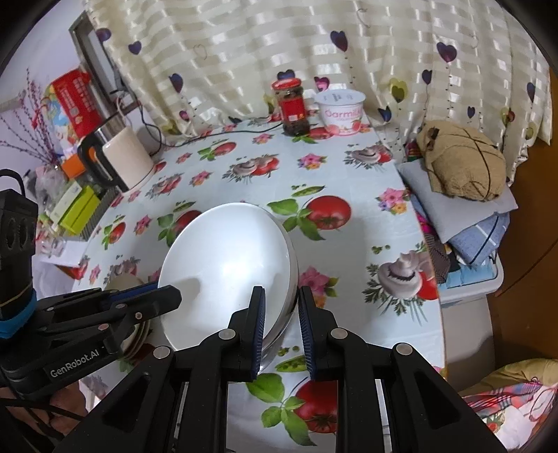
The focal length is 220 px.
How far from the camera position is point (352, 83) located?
44.2cm

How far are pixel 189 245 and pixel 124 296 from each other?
0.227 feet

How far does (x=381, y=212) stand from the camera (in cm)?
28.3

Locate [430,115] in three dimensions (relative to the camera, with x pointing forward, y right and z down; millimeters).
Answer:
(433, 441, -354)

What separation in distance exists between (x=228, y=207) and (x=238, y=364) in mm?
115

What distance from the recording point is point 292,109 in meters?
0.40

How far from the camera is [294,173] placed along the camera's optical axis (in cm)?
37.5

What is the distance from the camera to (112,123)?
39.1 centimetres

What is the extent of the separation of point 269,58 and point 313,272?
0.51 m

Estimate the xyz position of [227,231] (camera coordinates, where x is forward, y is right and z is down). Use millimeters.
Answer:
(166, -40, -4)

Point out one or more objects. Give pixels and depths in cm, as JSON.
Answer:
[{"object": "kettle", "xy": [119, 160], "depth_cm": 44.0}, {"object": "bowl", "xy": [227, 272], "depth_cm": 17.3}]

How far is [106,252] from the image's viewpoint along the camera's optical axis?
39.5 cm

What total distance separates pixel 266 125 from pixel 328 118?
0.677 ft

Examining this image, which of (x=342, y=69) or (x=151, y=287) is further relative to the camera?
(x=342, y=69)

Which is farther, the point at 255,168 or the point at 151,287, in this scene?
the point at 255,168

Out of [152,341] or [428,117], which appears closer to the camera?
[152,341]

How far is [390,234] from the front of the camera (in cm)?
25.8

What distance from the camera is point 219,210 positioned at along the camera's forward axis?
15.9cm
